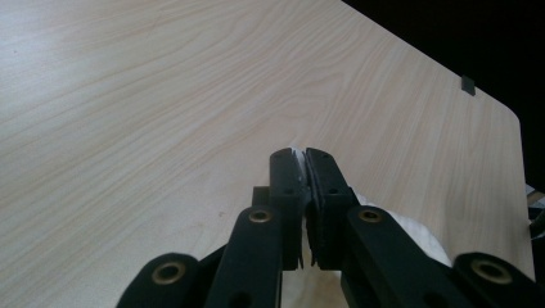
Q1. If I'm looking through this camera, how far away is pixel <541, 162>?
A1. Approximately 54.6 cm.

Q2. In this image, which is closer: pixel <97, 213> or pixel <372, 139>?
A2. Pixel <97, 213>.

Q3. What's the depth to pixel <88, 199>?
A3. Approximately 15.9 cm.

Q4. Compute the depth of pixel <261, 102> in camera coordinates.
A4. Approximately 25.3 cm.

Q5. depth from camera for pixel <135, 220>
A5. Approximately 16.1 cm.

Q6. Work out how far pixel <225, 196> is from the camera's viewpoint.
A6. Approximately 18.7 cm.

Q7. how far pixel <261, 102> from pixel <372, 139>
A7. Approximately 11.3 cm.

